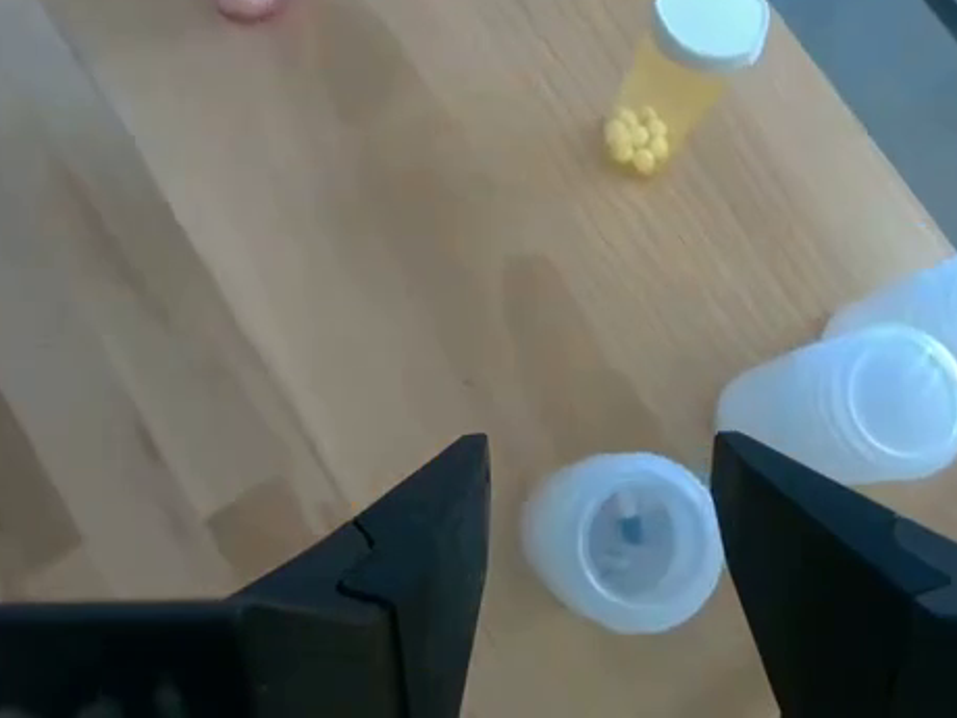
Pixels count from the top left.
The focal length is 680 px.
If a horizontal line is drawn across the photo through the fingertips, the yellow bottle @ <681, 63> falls above it.
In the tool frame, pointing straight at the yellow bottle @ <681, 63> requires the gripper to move up.
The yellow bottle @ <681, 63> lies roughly 91 mm from the fingertips.
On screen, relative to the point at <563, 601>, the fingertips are higher.
